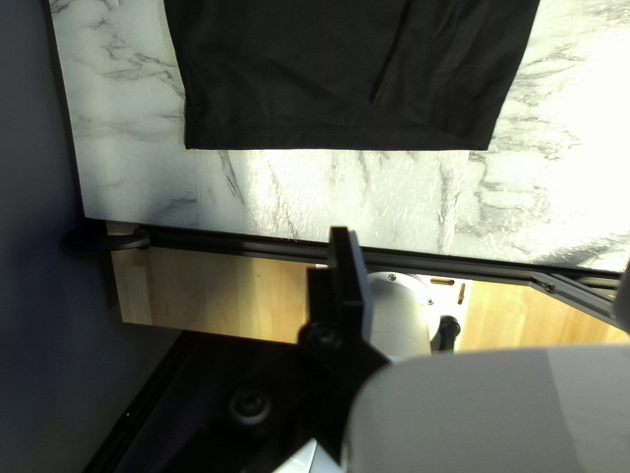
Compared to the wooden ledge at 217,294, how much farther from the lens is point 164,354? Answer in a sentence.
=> Compared with the wooden ledge at 217,294, point 164,354 is farther from the lens by 11.0 inches.
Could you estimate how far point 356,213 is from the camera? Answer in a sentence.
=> Point 356,213 is at a depth of 21.9 inches.
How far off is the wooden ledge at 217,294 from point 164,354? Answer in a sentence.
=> Point 164,354 and the wooden ledge at 217,294 sit about 14.2 inches from each other.
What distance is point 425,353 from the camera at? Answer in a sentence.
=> Point 425,353 lies at roughly 17.9 inches from the camera.
